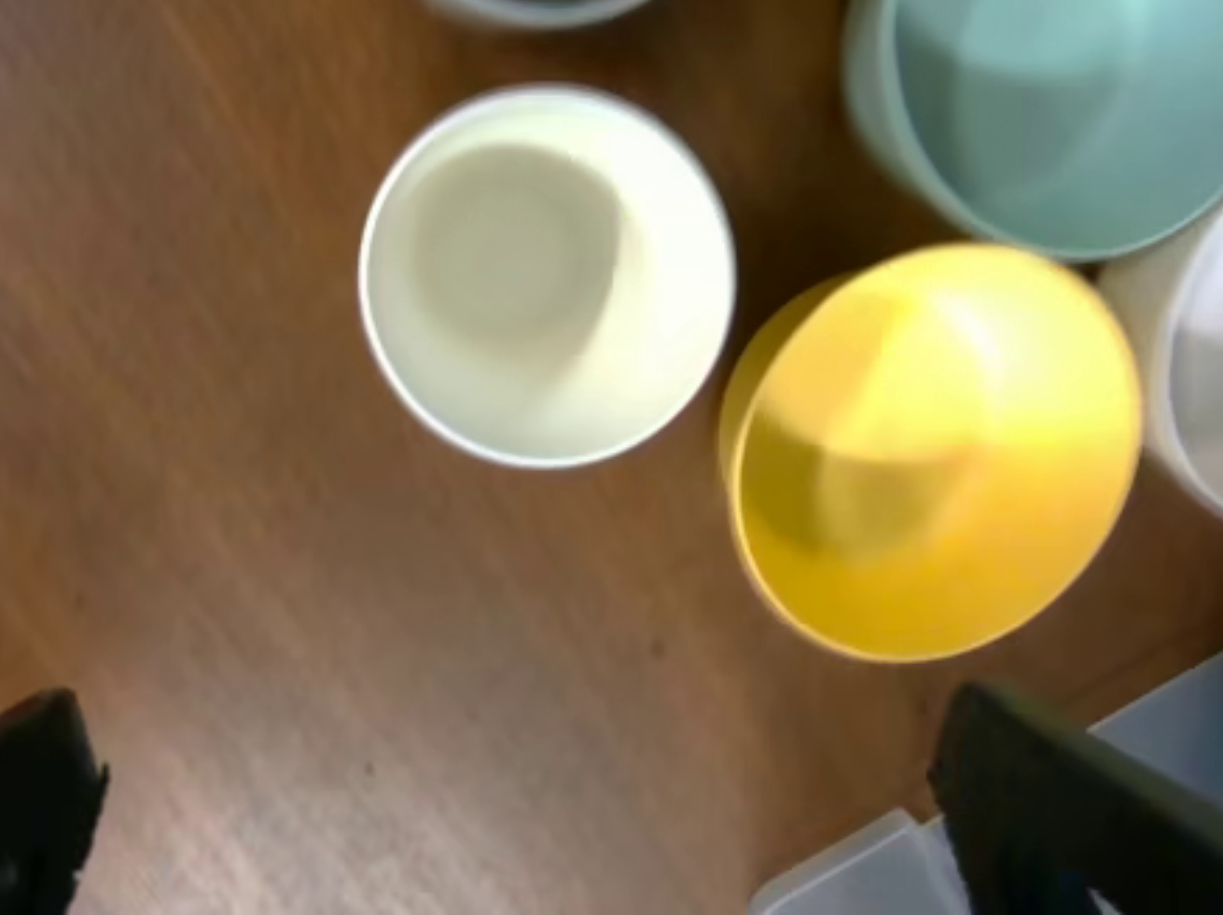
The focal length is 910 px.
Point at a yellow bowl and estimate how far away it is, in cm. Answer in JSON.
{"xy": [930, 401], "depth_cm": 28.9}
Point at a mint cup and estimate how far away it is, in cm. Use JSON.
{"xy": [1087, 37], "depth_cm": 27.0}
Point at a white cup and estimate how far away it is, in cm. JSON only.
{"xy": [544, 233], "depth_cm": 24.9}
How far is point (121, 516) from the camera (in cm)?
26.6
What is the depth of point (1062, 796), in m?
0.075
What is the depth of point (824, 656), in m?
0.311
